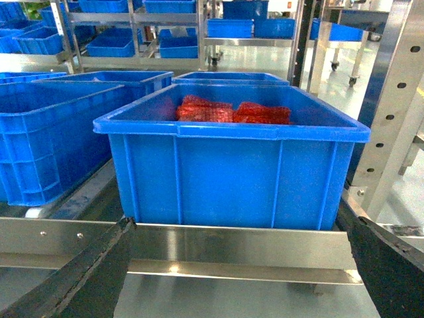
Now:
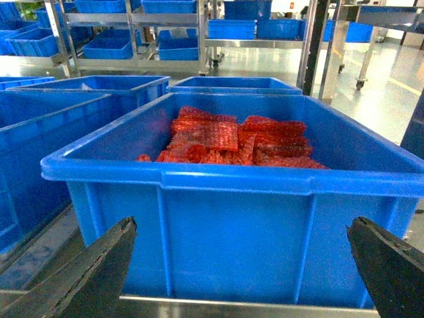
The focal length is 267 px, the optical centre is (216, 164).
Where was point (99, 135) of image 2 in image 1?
[127, 109]
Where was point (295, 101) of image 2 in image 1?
[282, 91]
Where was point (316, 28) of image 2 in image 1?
[303, 27]
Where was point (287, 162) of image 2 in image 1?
hidden
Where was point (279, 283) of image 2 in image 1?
[260, 212]
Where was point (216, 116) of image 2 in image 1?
[215, 103]
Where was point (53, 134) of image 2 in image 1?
[83, 114]
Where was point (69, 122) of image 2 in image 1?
[93, 106]
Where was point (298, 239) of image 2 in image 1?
[272, 176]
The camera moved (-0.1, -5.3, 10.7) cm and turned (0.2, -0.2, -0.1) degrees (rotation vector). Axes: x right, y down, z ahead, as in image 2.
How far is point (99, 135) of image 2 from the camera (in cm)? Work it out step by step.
In image 1: (127, 109)
Lens distortion: small
Without the rotation = (127, 109) rotated by (-0.2, 0.2, 0.1) degrees = (128, 110)
Parallax in x = 128 - 99 = 29 px
Pixels from centre = 128 - 216 = -88 px
Depth = (focal length · move right - pixels from centre · move ahead) / parallax = (267 · (-0.1) - (-88) · 10.7) / 29 = (-26.7 - (-941.6)) / 29 = 914.9 / 29 = 31.5 cm
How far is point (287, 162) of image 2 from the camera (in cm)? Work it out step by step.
In image 1: hidden, so can't triangulate
Depth ≈ 41.8 cm
